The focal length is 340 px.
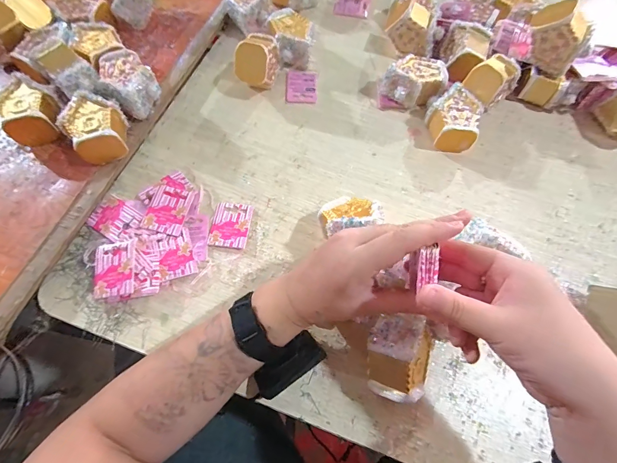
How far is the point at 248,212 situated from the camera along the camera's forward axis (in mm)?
425

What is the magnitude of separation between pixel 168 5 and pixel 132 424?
2.014 feet

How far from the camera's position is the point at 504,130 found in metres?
0.493

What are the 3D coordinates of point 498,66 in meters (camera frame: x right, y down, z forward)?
(0.259, -0.225, 0.463)

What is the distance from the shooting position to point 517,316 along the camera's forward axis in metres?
0.214

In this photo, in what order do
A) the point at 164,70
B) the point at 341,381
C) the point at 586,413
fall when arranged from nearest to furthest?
the point at 586,413 → the point at 341,381 → the point at 164,70

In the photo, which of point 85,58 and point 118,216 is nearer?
point 118,216

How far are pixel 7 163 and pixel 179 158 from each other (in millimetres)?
203

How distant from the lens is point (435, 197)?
0.442m

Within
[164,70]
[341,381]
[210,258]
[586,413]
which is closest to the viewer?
[586,413]

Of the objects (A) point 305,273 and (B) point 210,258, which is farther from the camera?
(B) point 210,258

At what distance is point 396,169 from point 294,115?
0.553 ft

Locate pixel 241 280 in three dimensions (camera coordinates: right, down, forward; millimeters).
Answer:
(-77, 57, 388)

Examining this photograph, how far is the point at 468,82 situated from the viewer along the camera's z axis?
46.6cm

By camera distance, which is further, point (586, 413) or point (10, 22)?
point (10, 22)

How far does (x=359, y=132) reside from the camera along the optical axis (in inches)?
19.18

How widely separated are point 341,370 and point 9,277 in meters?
0.362

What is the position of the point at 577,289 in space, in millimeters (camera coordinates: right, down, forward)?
(313, 68, 394)

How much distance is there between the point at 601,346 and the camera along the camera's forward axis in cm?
20.0

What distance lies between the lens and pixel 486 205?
44.1cm

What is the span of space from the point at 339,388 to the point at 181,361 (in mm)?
158

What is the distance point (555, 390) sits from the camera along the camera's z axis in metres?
0.205

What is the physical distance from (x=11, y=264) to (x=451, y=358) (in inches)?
18.89
